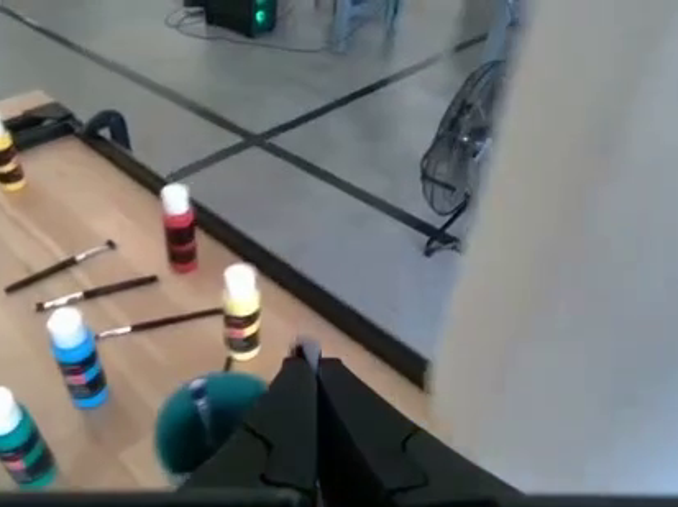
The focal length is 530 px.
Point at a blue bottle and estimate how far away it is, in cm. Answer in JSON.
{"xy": [69, 333], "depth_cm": 41.7}
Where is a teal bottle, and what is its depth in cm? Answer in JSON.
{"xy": [15, 442], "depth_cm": 37.5}
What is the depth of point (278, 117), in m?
2.69
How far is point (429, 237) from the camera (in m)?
2.01
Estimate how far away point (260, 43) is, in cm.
340.8
